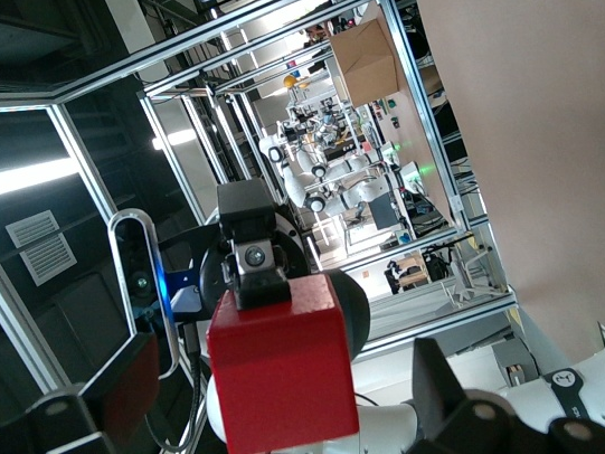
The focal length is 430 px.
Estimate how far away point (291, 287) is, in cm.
24.7
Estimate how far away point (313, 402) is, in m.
0.212
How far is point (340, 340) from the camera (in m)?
0.211
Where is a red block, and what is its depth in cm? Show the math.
Location: (277, 356)
Endpoints: (215, 378), (347, 352)
Size in pixels = sqrt((347 - 215)^2 + (378 - 352)^2) = 135 px
Real size ≈ 6.5 cm
Distance = focal length * real size / size in pixels = 430 * 6.5 / 135 = 20.7 cm
